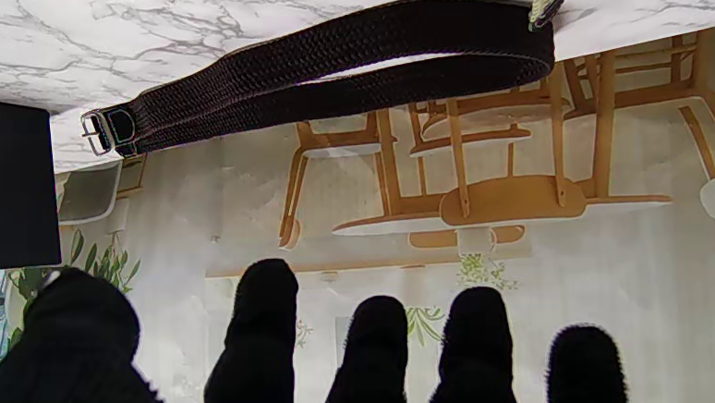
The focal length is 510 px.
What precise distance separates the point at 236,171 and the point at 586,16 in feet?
1.912

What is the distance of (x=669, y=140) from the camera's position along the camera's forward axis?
628 mm

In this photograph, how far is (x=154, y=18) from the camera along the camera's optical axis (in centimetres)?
31.4

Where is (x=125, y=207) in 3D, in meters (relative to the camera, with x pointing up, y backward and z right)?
(-0.012, -0.920, -0.429)

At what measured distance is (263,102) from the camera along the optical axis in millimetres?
429

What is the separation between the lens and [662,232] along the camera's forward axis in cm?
60.9

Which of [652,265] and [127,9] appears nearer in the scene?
[127,9]

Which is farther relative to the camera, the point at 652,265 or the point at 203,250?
the point at 203,250

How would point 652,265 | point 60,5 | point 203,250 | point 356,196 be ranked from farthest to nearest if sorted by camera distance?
point 203,250, point 356,196, point 652,265, point 60,5

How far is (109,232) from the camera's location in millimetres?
925

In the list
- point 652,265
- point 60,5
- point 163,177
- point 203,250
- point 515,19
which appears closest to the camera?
point 60,5

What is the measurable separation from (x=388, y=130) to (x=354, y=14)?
401 millimetres

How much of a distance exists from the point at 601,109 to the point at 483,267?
243 millimetres

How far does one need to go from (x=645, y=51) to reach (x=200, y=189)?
666 millimetres

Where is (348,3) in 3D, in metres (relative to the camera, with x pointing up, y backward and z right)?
(0.119, -0.318, -0.006)

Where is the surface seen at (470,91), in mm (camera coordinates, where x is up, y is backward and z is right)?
(83, -404, 87)

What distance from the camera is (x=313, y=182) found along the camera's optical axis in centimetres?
76.1

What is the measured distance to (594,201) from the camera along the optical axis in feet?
2.094

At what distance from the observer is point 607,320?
23.90 inches

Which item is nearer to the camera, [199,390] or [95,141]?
[95,141]

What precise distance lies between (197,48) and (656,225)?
0.549m

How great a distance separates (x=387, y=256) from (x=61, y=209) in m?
0.711

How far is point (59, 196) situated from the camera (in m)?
1.014
